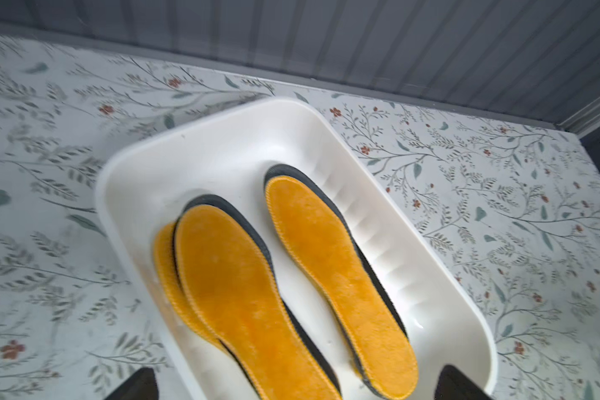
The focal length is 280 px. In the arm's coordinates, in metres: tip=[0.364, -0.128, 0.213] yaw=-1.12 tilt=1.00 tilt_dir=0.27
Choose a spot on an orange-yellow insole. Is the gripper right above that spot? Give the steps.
Orange-yellow insole: at (310, 229)
Spot straight below the gripper: (237, 387)
Error right in the picture ≈ 0.060 m
Error up in the picture ≈ 0.138 m
Picture right, in the arm's axes = (cos(yaw), sin(yaw)) = (cos(-1.12), sin(-1.12)) = (0.436, -0.900)
Picture up, in the arm's axes = (-sin(yaw), cos(yaw)) = (0.900, 0.436)
Move = error right × picture right + error up × picture up = 0.060 × (0.436, -0.900) + 0.138 × (0.900, 0.436) = (0.150, 0.006) m
Target = tip + move = (0.364, -0.128) + (0.150, 0.006) = (0.514, -0.122) m
Distance to move = √(0.150² + 0.006²) = 0.150 m
Lined up (within 0.02 m)? 0.150 ≥ 0.02, so no
